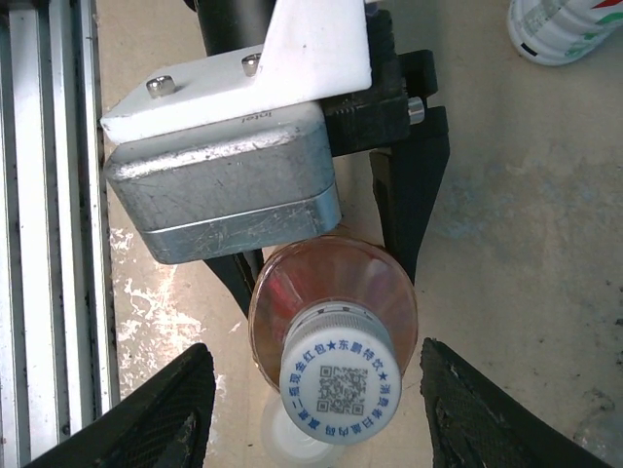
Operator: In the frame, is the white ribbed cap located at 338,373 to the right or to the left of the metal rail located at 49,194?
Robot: right
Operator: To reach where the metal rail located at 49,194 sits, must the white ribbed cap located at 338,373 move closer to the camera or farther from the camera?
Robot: farther
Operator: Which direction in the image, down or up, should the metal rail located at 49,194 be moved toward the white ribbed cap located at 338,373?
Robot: down
